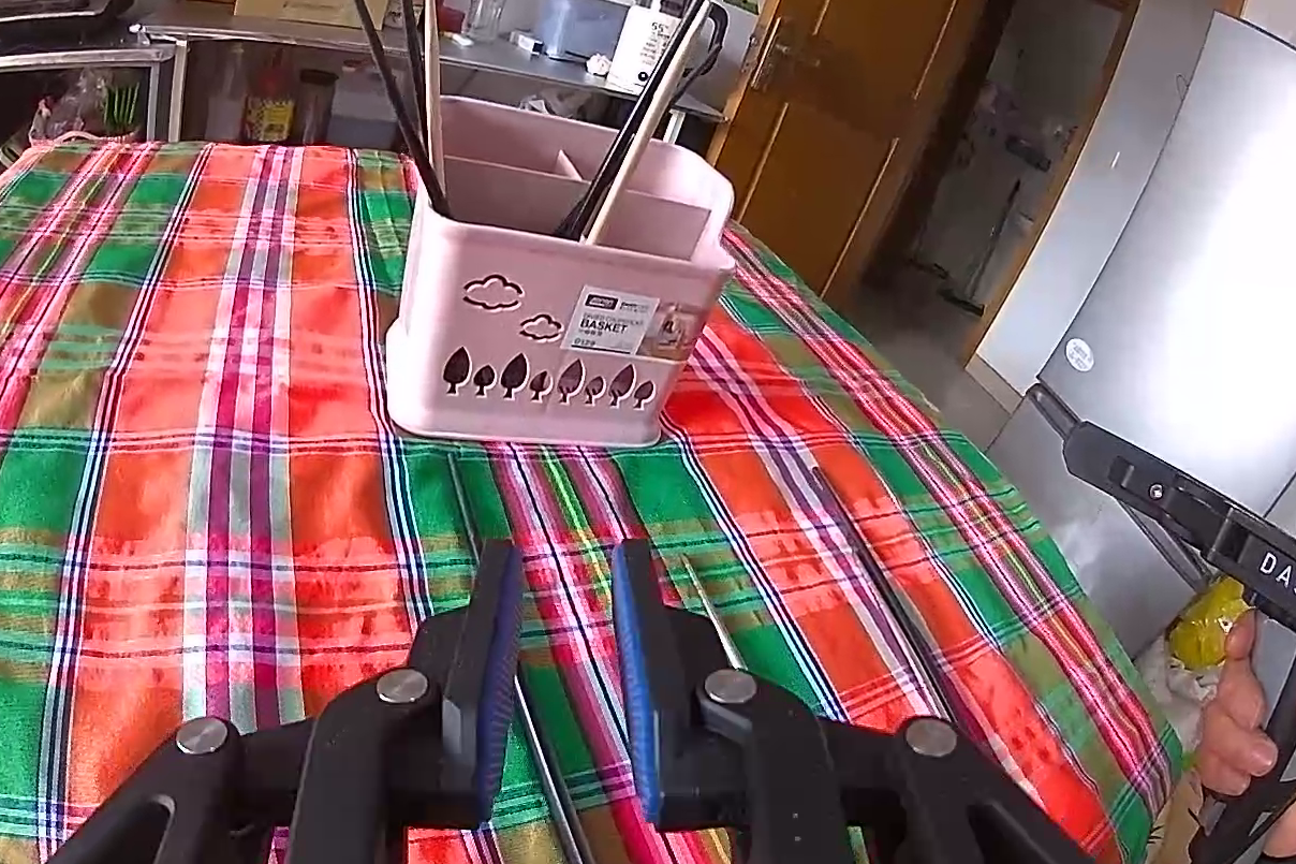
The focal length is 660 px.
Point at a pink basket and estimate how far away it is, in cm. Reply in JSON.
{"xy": [524, 332], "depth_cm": 29.6}
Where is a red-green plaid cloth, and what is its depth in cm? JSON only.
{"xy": [112, 487], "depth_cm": 22.1}
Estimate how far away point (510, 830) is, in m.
0.17
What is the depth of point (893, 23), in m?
1.36
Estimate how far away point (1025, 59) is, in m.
2.70
